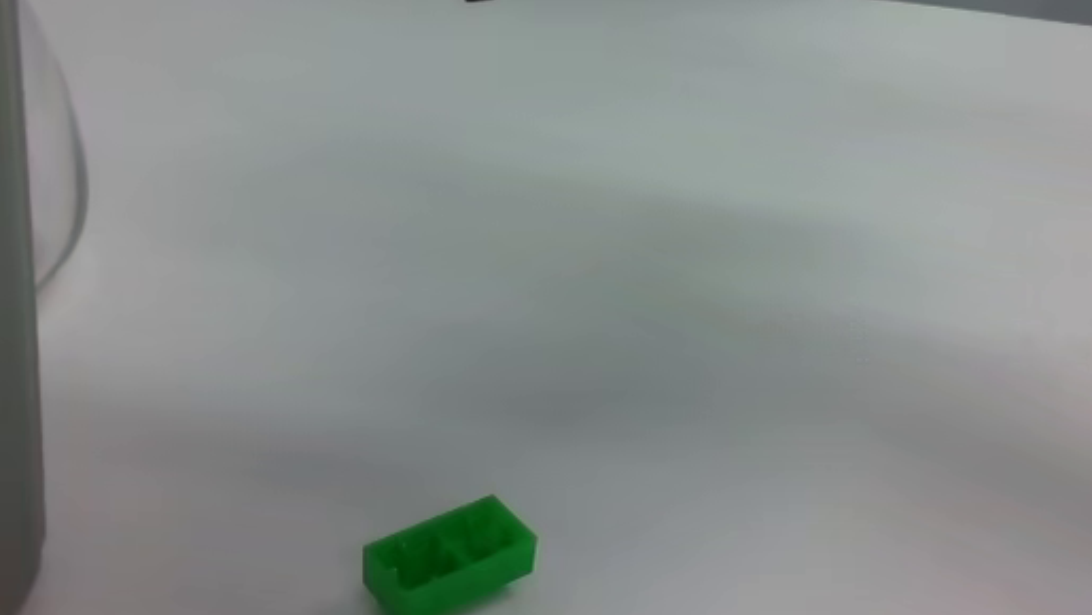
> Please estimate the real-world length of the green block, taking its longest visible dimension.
1.3 inches
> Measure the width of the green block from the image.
0.7 inches
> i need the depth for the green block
9.9 inches
